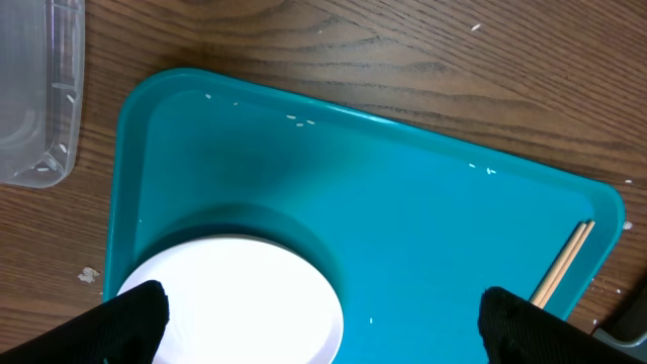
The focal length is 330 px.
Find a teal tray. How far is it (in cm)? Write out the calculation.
Position in the image: (428, 218)
Opposite edges: (115, 172), (577, 300)
Apparent span = √((577 − 115)² + (300 − 172)²) = 479 px
Real span ≈ 41.2 cm
Depth = focal length × real span ÷ apparent span = 330 × 41.2 ÷ 479 = 28.4 cm
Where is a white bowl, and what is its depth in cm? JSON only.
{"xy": [255, 306], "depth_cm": 28.6}
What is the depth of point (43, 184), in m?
0.231
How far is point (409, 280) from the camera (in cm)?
29.6
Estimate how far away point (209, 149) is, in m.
0.238
